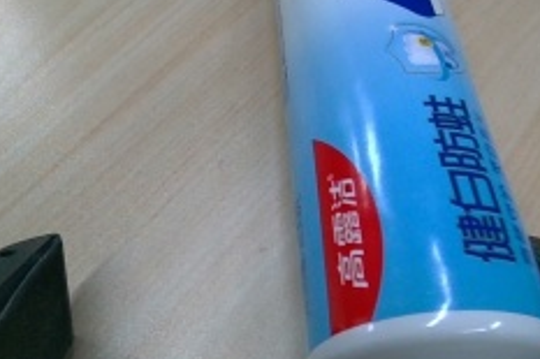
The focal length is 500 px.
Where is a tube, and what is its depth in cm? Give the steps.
Location: (402, 181)
Edges: (301, 235), (515, 214)
Size in pixels = √((515 − 301)² + (235 − 214)²) = 215 px
True size ≈ 3.4 cm
Distance = focal length × true size / size in pixels = 500 × 3.4 / 215 = 7.9 cm
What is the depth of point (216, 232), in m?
0.116
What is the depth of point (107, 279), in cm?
11.1
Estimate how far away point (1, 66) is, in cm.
14.0
